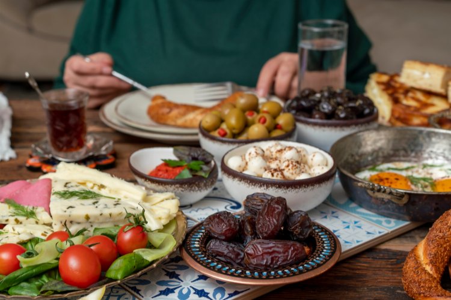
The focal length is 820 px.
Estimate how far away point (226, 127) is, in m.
0.85
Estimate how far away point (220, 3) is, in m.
1.26
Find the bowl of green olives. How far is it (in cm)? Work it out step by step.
Location: (245, 125)
Edges: (199, 134), (293, 116)
Span in pixels = √((293 - 199)² + (134 - 116)²) = 96 px
Actual span ≈ 9.9 cm
Distance = focal length × actual span / span in pixels = 820 × 9.9 / 96 = 84.6 cm
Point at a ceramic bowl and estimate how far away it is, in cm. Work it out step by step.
Location: (279, 188)
Edges: (220, 173), (332, 185)
Span in pixels = √((332 - 220)² + (185 - 173)²) = 113 px
Actual span ≈ 10.1 cm
Distance = focal length × actual span / span in pixels = 820 × 10.1 / 113 = 73.3 cm
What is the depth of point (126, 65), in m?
1.26
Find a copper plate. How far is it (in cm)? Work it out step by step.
Location: (262, 277)
Edges: (185, 260), (337, 260)
Span in pixels = 337 - 185 = 152 px
Actual span ≈ 11.6 cm
Distance = focal length × actual span / span in pixels = 820 × 11.6 / 152 = 62.6 cm
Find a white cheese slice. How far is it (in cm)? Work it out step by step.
Location: (97, 180)
Edges: (41, 176), (146, 194)
Span in pixels = √((146 - 41)² + (194 - 176)²) = 107 px
Actual span ≈ 9.6 cm
Distance = focal length × actual span / span in pixels = 820 × 9.6 / 107 = 73.6 cm
